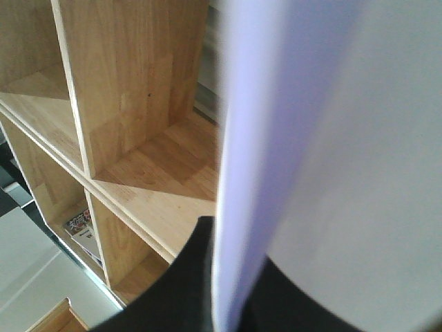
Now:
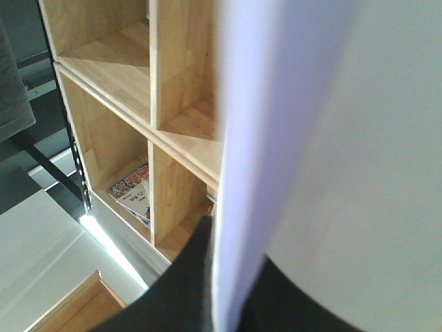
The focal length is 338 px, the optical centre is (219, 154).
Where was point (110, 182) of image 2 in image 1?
[68, 215]
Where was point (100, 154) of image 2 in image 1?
[54, 188]
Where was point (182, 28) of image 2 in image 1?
[109, 72]
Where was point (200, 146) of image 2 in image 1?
[140, 198]
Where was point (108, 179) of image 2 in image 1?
[66, 212]
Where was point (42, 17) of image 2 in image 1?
out of view
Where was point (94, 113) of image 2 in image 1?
hidden
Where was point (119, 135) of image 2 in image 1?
hidden
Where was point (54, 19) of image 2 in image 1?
out of view
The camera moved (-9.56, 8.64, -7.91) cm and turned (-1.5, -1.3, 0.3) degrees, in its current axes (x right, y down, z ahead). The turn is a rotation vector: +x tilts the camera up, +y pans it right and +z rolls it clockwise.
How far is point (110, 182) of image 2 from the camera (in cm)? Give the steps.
Match in image 1: (68, 215)
Lens distortion: small
With the camera's turn undone = (68, 215) rotated by (1.5, 1.3, -0.3) degrees = (78, 206)
Parallax in x = 78 - 110 = -32 px
Pixels from centre = 78 - 219 = -141 px
Depth = (focal length * move right - pixels from centre * move ahead) / parallax = (338 * (-9.56) - (-141) * (-7.91)) / (-32) = (-3231.28 - 1115.31) / (-32) = -4346.59 / (-32) = 135.8 cm
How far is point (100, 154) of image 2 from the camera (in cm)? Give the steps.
Match in image 1: (54, 188)
Lens distortion: small
With the camera's turn undone = (54, 188) rotated by (1.5, 1.3, -0.3) degrees = (64, 180)
Parallax in x = 64 - 100 = -36 px
Pixels from centre = 64 - 219 = -155 px
Depth = (focal length * move right - pixels from centre * move ahead) / parallax = (338 * (-9.56) - (-155) * (-7.91)) / (-36) = (-3231.28 - 1226.05) / (-36) = -4457.33 / (-36) = 123.8 cm
